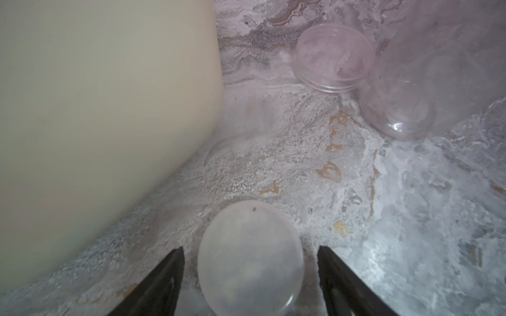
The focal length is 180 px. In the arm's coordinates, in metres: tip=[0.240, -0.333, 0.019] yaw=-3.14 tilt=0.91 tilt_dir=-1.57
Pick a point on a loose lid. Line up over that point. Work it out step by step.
Loose lid: pixel (251, 257)
Spot straight below the gripper: (251, 255)
Error right in the image ~ 0.000 m
Error up in the image ~ -0.001 m
Image right, in the arm's axes = (cos(yaw), sin(yaw)) = (cos(-3.14), sin(-3.14)) = (-1.000, -0.002)
Image up, in the arm's axes = (-sin(yaw), cos(yaw)) = (0.002, -1.000)
Move = error right * image right + error up * image up = 0.000 * (-1.000, -0.002) + (-0.001) * (0.002, -1.000) = (0.000, 0.001) m
Goal = tip + move = (0.240, -0.333) + (0.000, 0.001) = (0.240, -0.332) m
Length of the move = sqrt(0.000**2 + 0.001**2) = 0.001 m
Already lined up (within 0.02 m)? 0.001 < 0.02, so yes
